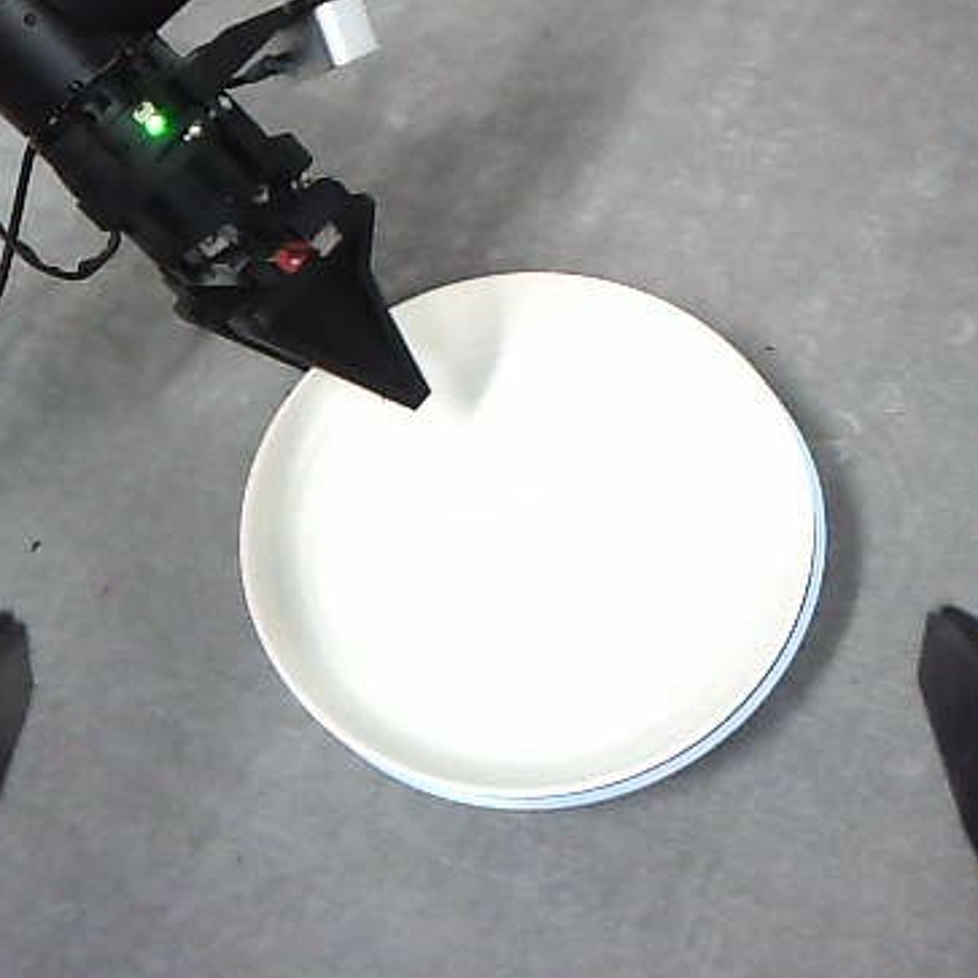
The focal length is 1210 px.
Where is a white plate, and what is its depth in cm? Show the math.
Position in the image: (534, 588)
Endpoints: (309, 713), (756, 375)
Apparent size = sqrt((756 - 309)**2 + (713 - 375)**2) = 560 px
Real size ~ 19.8 cm
Distance from the camera = focal length * real size / apparent size = 1210 * 19.8 / 560 = 42.8 cm
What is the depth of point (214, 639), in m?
0.460
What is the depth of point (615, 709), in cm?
40.7
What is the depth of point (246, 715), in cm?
44.1
